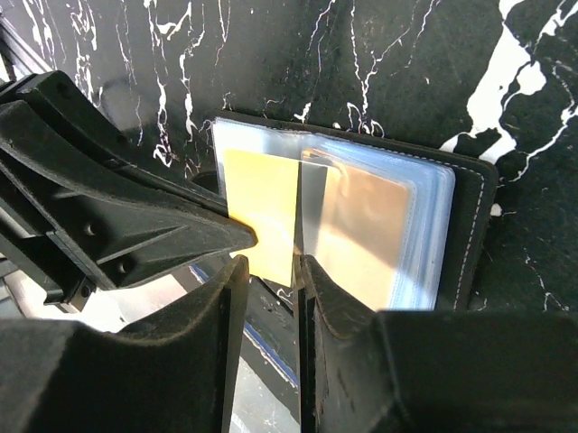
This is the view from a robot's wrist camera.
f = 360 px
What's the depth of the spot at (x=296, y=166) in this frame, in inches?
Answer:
6.3
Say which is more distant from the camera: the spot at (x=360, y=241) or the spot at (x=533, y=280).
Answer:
spot at (x=360, y=241)
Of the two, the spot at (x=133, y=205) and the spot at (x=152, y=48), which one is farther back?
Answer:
spot at (x=152, y=48)
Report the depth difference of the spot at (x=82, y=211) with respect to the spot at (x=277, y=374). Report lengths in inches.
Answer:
-5.3
